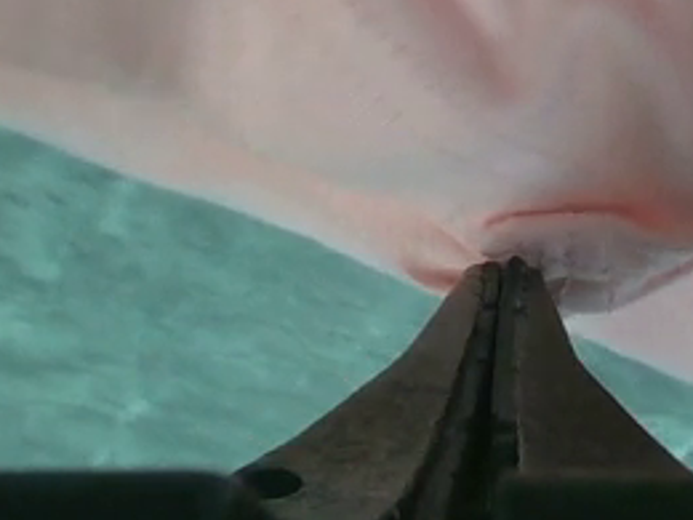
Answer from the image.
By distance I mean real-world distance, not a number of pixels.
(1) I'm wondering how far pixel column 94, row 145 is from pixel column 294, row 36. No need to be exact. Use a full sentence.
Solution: As the crow flies, pixel column 294, row 36 to pixel column 94, row 145 is 4 centimetres.
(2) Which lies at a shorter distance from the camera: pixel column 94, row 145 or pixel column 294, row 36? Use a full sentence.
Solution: In this photo, of pixel column 94, row 145 and pixel column 294, row 36, the one closer to the camera is pixel column 294, row 36.
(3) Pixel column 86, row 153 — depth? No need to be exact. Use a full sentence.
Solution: Relative to the camera, pixel column 86, row 153 sits at a depth of 19 centimetres.
